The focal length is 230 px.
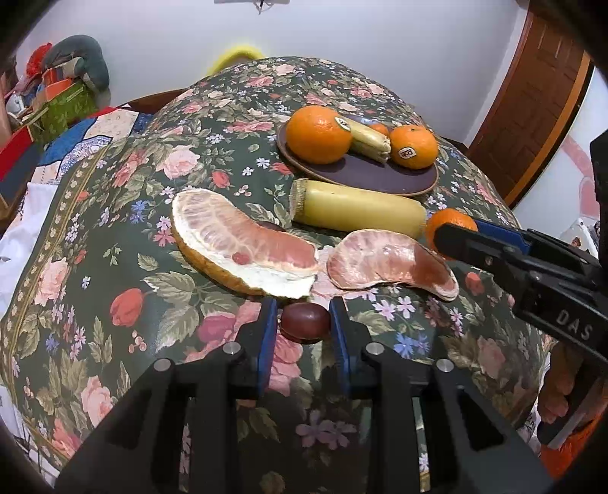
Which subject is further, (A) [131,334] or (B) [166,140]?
(B) [166,140]

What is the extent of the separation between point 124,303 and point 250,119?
300 millimetres

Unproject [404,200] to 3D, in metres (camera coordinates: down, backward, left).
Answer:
(-0.037, -0.174, -0.080)

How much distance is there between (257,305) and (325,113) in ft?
0.59

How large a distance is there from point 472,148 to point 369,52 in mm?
1410

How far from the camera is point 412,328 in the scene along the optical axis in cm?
13.3

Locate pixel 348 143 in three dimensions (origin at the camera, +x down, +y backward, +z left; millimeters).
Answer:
(-101, -213, -43)

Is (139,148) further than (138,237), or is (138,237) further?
(139,148)

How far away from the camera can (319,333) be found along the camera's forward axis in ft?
0.38

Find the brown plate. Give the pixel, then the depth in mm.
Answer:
(365,177), 235 mm

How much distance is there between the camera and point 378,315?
0.451 feet

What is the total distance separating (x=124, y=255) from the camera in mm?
123

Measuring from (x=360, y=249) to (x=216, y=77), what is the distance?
0.59 meters

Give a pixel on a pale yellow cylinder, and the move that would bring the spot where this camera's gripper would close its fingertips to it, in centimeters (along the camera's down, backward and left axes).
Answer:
[357,211], offset (-6.0, -3.9, -3.9)

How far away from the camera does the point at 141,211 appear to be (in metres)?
0.15

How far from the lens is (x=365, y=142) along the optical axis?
0.24m

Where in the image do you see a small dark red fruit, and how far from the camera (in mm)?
(306,322), 113 mm

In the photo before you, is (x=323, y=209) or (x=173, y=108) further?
(x=173, y=108)

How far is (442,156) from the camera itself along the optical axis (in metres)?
0.33

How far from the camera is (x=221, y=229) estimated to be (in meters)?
0.14
